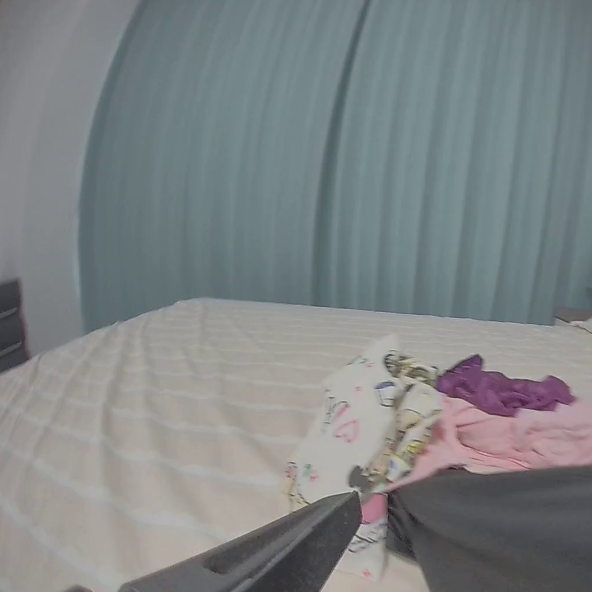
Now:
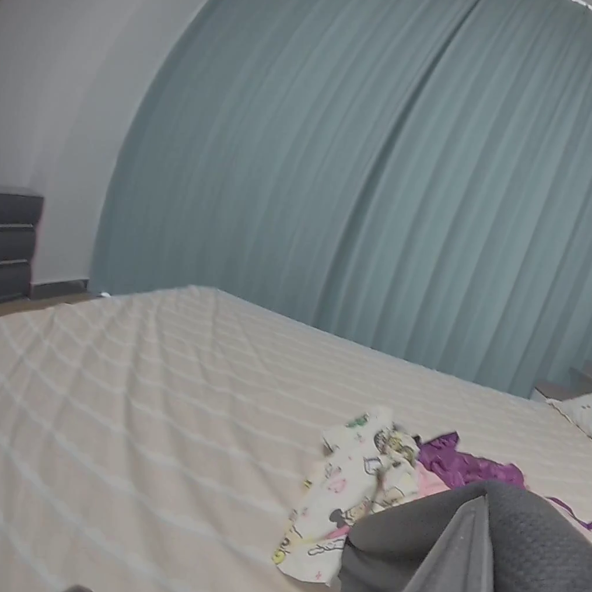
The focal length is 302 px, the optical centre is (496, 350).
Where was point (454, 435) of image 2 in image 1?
[477, 359]
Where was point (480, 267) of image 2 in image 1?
[468, 203]
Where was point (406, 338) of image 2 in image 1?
[410, 294]
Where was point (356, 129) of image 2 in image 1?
[302, 100]
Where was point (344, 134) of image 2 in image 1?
[292, 109]
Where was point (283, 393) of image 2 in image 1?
[280, 364]
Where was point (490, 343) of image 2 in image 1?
[498, 280]
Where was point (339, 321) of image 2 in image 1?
[338, 295]
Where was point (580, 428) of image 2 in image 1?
out of view
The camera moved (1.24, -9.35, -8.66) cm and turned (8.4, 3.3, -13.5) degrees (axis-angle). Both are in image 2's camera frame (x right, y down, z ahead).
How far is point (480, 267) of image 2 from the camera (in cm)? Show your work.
In image 1: (468, 203)
Lens distortion: too large to triangulate
Estimated depth ~ 153.5 cm
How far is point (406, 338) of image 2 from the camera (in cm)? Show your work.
In image 1: (410, 294)
Lens distortion: small
Corrected for the turn = (410, 294) rotated by (-8.4, -3.3, 13.5) degrees = (403, 318)
Shift in y = 318 - 338 = -20 px
Pixels from centre = 318 - 350 = -32 px
Depth = (focal length * move down - pixels from centre * move ahead) / shift = (302 * (-9.35) - (-32) * (-8.66)) / (-20) = (-2823.7 - 277.12) / (-20) = -3100.82 / (-20) = 155.0 cm
